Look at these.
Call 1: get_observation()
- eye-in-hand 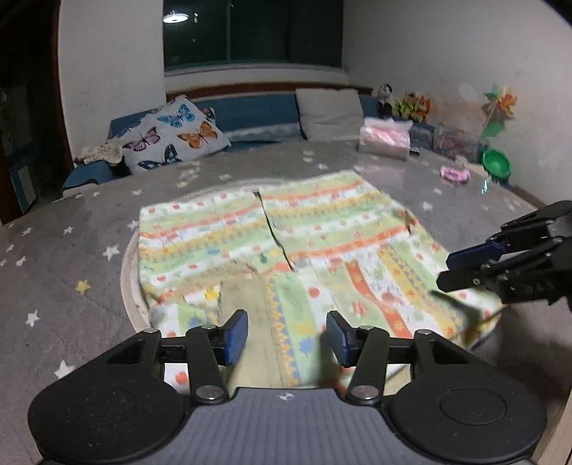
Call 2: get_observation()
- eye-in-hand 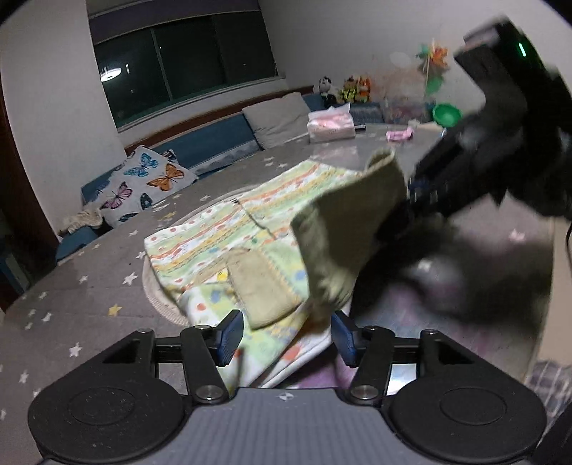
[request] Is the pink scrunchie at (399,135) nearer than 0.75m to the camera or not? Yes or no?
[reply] Yes.
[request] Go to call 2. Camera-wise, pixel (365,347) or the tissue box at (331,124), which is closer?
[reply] pixel (365,347)
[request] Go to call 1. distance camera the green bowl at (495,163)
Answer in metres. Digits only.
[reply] 1.421
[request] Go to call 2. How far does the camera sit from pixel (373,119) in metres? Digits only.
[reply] 1.998
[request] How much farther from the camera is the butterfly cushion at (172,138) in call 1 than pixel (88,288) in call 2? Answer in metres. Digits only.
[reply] 0.962
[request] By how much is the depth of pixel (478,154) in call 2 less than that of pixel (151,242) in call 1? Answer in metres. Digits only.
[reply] 0.148
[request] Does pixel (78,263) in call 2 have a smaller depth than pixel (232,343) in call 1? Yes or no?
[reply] No.
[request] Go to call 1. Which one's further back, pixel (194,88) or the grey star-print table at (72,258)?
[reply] pixel (194,88)
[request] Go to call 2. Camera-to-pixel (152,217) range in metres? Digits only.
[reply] 0.499
